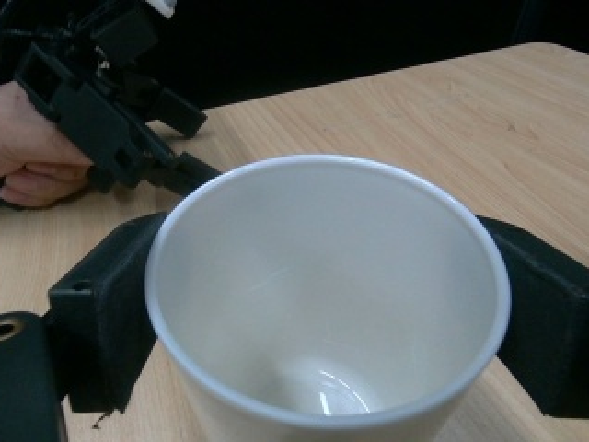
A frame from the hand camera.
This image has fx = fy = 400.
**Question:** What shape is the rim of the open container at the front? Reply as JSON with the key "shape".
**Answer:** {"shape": "round"}

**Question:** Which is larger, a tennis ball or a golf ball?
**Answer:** A tennis ball

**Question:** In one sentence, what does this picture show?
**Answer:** It shows a white cup between the black jaws of a gripper over a wooden table, with a hand and another black device behind it.

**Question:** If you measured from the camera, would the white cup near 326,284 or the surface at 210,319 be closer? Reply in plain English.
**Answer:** The surface at 210,319 is nearer the lens.

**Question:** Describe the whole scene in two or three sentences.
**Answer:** An empty white cup is held between two dark gripper fingers above a light wood-grain table. At the upper left, a person's hand is next to another black mechanical device. The background beyond the table is very dark.

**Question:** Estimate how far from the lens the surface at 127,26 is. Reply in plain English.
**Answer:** Close to 199 mm.

